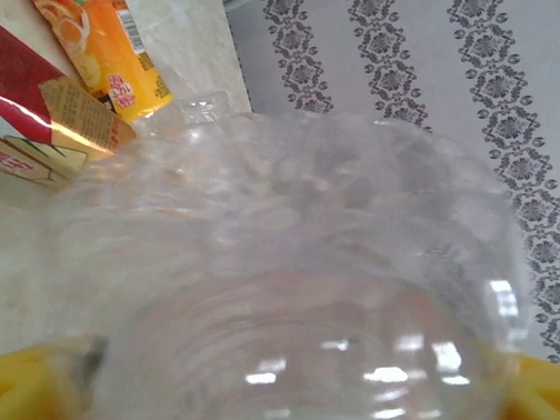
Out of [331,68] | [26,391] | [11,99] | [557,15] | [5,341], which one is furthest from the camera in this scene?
[331,68]

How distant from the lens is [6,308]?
0.257 m

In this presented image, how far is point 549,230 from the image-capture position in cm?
60.1

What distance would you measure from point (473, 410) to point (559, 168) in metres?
0.620

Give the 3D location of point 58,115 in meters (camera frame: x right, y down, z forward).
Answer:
(-0.127, -0.055, 0.245)

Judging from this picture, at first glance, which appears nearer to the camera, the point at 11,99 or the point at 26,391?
the point at 26,391

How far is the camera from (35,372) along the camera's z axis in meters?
0.072

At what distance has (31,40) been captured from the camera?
1.045 ft

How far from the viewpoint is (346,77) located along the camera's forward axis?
0.686 meters

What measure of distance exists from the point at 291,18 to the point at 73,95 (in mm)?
530

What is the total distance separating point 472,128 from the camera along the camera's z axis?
0.625 meters

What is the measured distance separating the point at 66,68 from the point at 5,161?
5.08 inches

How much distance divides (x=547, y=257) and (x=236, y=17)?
2.004 ft

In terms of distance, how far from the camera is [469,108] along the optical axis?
24.57 inches

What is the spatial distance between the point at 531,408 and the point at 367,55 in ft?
2.194

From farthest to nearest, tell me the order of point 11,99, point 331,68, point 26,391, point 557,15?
point 331,68
point 557,15
point 11,99
point 26,391

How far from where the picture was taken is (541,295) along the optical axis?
0.613m

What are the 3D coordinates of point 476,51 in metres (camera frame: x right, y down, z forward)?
(0.276, -0.223, 0.613)

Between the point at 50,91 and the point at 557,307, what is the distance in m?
0.660

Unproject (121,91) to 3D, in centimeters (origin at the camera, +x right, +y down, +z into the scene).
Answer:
(-12.2, -9.1, 33.1)

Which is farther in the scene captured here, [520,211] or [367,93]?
[367,93]

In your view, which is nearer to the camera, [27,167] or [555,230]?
[27,167]

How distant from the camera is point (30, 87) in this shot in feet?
0.760
